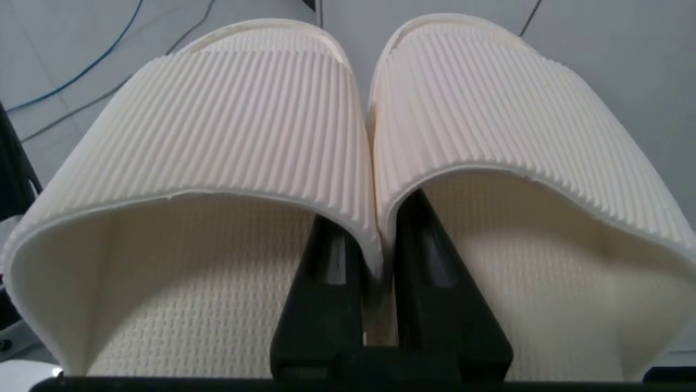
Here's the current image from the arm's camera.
how far away is the point at (x=106, y=89) from the camera in this shot
(Unit: inches)
=> 36.4
depth check: the point at (x=171, y=45) vs the point at (x=624, y=71), which is farther
=> point at (x=171, y=45)
How far does the point at (x=106, y=89) sit from the point at (x=624, y=71)? (Unit: inches)
=> 42.7
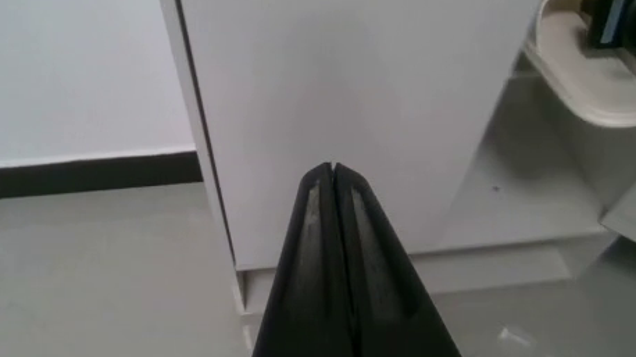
how far away is the point at (x=95, y=174) from the camera in this shot
(Unit: inches)
=> 25.0
depth check: the point at (x=515, y=189) vs the slippers at (x=588, y=61), which is farther
=> point at (x=515, y=189)
How far does the slippers at (x=588, y=61) sit from the point at (x=136, y=247)? (Unit: inches)
=> 22.2
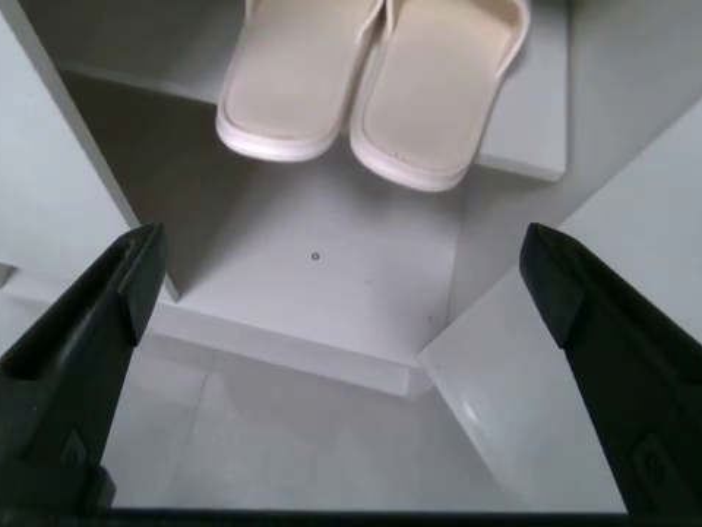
how far away is the cream slippers at (x=370, y=73) from the camera in this shot
(Unit: inches)
=> 10.2
depth check: the point at (x=299, y=44) vs the point at (x=215, y=453), which is farther
=> point at (x=215, y=453)
How far does the point at (x=299, y=44) sit from the cream slippers at (x=370, y=73)? (Unit: inches)
=> 1.8
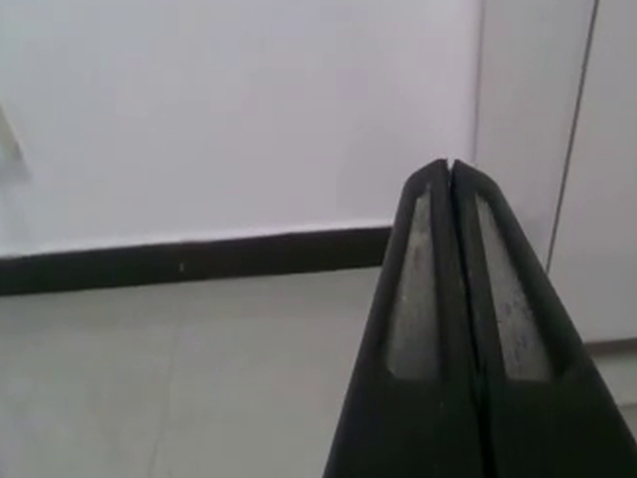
how far away is the point at (x=388, y=38) from the camera in this shot
(Unit: inches)
=> 24.1
depth check: the point at (x=341, y=93) vs the point at (x=87, y=364), which is farther
=> point at (x=87, y=364)
How far does the point at (x=87, y=364) sit from the point at (x=211, y=233)? (Unit: inches)
=> 7.7
